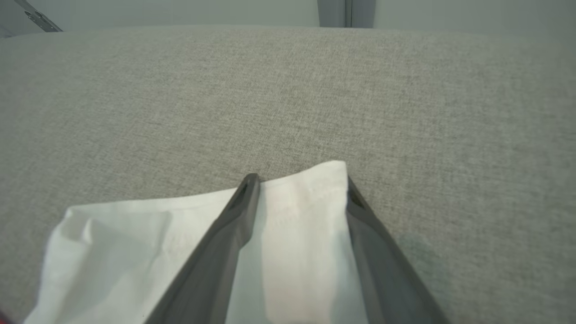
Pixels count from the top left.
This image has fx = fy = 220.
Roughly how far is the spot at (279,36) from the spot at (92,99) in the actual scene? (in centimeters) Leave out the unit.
13.3

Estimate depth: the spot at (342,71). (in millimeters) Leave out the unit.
121

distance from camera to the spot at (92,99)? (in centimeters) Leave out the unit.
14.5

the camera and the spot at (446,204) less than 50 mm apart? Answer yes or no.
no

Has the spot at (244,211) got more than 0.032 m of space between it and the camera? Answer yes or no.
yes

